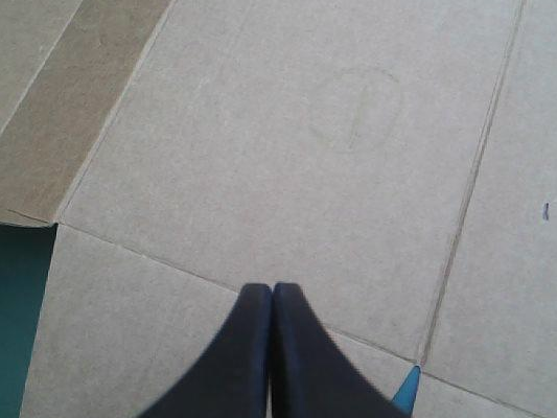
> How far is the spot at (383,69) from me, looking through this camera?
Looks like 28.0 centimetres.
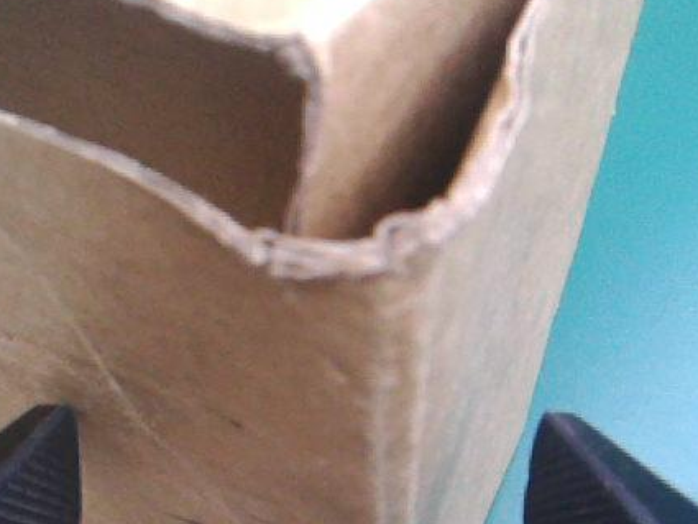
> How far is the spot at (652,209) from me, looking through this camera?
Looks like 29.2 centimetres.
